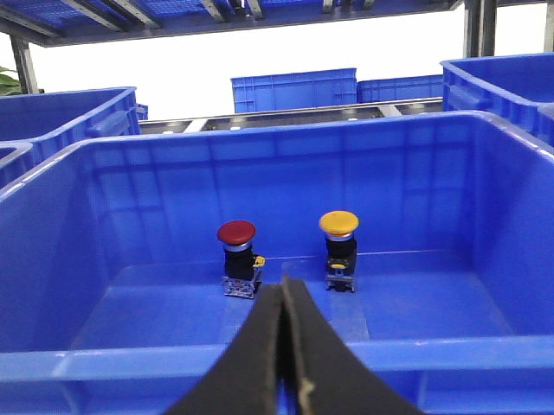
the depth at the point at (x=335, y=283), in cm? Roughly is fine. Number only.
43
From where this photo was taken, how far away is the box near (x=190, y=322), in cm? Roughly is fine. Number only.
41
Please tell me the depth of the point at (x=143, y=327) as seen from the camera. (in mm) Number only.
412
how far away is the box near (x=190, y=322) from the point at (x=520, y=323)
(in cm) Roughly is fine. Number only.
29
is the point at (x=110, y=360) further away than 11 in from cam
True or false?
false
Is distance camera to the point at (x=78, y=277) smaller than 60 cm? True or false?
true
